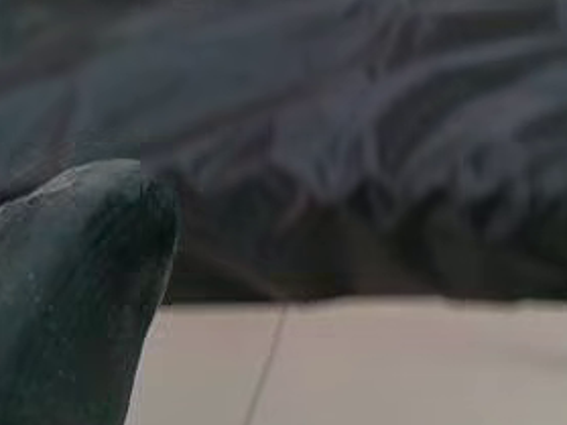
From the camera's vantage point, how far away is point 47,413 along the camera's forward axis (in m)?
0.073

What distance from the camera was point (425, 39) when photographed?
0.330 meters

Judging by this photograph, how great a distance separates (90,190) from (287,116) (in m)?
0.206

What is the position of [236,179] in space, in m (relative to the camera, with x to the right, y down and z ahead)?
(-0.015, -0.011, 0.276)

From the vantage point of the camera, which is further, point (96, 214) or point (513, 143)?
point (513, 143)

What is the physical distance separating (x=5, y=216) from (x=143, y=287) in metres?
0.017

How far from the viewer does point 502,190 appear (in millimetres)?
253

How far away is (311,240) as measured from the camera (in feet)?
0.889

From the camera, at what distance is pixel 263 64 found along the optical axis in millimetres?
327

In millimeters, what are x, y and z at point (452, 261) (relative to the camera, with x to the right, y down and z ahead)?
(54, 15, 263)

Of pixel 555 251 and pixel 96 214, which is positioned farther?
pixel 555 251

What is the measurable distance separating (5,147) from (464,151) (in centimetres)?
16.5

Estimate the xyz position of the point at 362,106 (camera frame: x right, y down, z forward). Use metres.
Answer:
(0.028, -0.038, 0.291)

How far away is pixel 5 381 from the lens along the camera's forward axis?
0.068 m

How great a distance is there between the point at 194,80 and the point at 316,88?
5.1 cm

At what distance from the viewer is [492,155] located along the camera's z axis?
0.261 m

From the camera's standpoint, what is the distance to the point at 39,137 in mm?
307

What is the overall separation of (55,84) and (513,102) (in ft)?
0.589

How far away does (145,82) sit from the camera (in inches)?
12.84

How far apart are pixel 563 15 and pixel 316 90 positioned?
11.8cm
